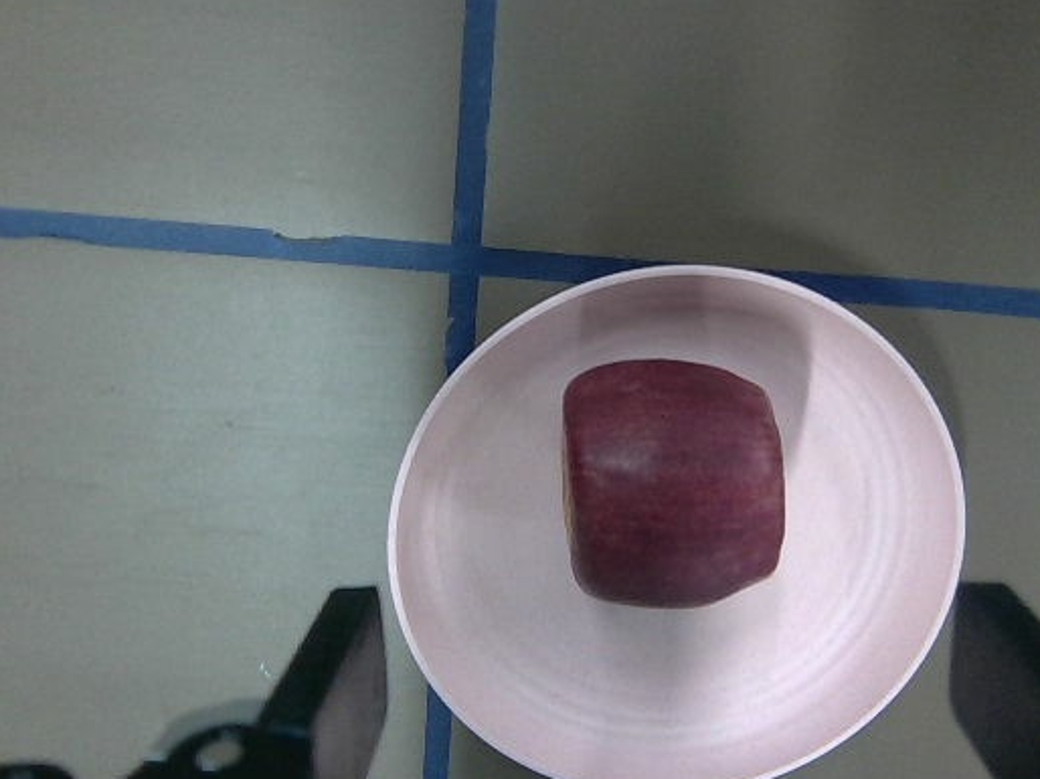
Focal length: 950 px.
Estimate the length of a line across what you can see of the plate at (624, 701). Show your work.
True size ≈ 19.5 cm
Edges: (389, 531), (962, 531)
Size in pixels = 962 - 389 = 573 px
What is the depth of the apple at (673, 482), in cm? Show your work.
True size ≈ 7.2 cm
Edges: (673, 361), (673, 606)
Size in pixels = 606 - 361 = 245 px
Distance from the camera = focal length · true size / size in pixels = 950 · 7.2 / 245 = 27.9 cm
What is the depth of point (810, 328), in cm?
31.3
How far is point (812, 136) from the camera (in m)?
0.31
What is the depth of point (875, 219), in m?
0.32
